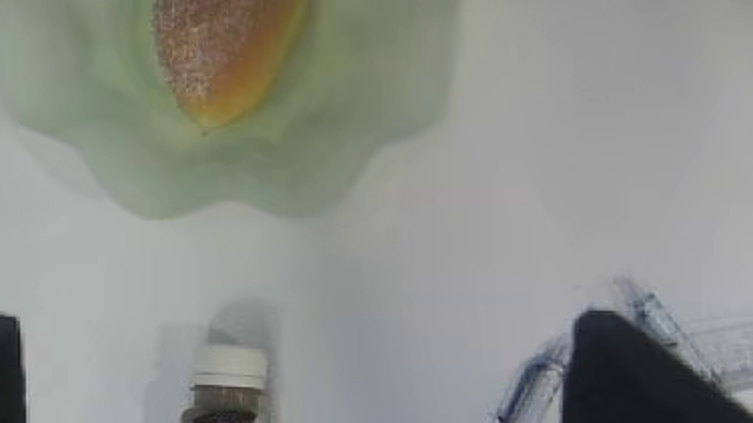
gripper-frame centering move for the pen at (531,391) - 4.4 inches to the right and 8.1 inches down.
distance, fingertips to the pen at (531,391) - 14.3 inches.
